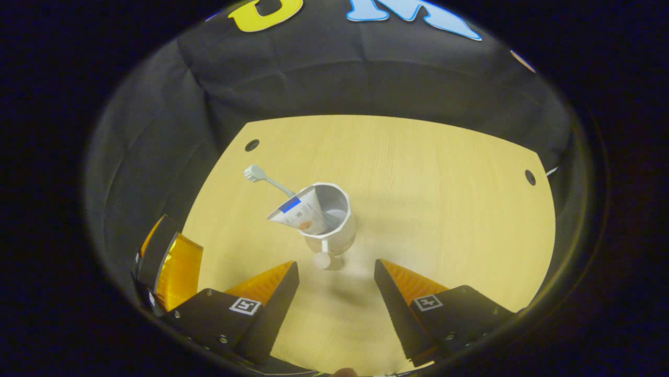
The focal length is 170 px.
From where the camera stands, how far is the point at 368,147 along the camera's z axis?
0.35 m

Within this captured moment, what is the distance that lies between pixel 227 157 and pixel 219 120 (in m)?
0.40

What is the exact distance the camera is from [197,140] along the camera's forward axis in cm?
57.8

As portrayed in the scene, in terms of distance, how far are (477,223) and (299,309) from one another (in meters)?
0.35

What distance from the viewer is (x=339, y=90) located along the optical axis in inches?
16.69

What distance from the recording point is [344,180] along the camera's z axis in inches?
12.42

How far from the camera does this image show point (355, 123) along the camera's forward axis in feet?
1.32

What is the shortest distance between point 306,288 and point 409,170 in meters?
0.30

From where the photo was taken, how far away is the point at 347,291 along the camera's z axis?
0.22 metres

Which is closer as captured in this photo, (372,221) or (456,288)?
(456,288)

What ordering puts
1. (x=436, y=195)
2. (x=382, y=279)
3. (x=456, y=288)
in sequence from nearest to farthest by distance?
(x=456, y=288), (x=382, y=279), (x=436, y=195)

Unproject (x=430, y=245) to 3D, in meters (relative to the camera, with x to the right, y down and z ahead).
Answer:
(0.151, 0.093, 0.223)

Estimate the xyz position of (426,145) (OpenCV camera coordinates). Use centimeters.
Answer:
(20.3, -12.1, 32.1)

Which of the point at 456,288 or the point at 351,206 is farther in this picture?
the point at 351,206

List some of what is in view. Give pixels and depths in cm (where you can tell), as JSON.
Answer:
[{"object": "cup", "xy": [338, 223]}, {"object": "pale wooden desktop", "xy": [417, 173], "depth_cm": 29.2}]

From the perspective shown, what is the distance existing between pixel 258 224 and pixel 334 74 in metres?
0.49

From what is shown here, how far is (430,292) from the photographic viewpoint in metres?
0.08

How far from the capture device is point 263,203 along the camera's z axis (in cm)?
32.5
